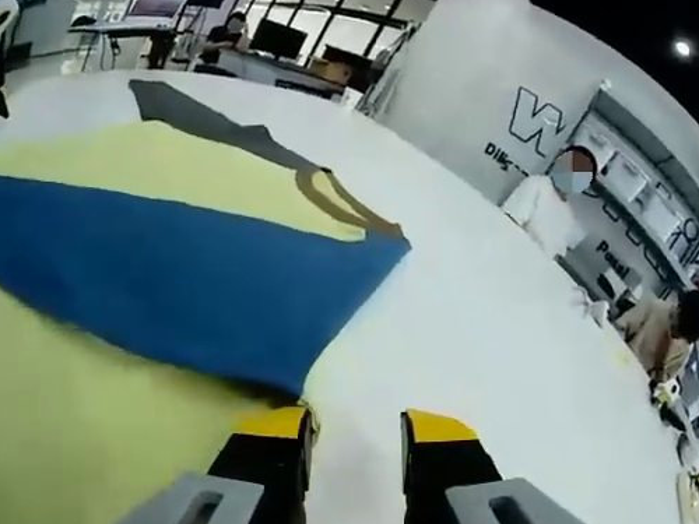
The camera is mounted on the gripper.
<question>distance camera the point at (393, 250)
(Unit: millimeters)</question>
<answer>Roughly 268 millimeters from the viewpoint.</answer>
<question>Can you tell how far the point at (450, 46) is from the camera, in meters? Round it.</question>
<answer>The camera is 2.10 meters from the point at (450, 46).</answer>
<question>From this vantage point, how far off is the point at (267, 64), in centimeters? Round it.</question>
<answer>Approximately 198 centimeters.</answer>
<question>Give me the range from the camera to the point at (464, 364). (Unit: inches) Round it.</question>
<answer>It's 8 inches away.</answer>
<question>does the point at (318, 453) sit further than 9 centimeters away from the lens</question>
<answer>yes</answer>
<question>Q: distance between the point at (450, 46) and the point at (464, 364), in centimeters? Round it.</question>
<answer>About 297 centimeters, straight-line.</answer>
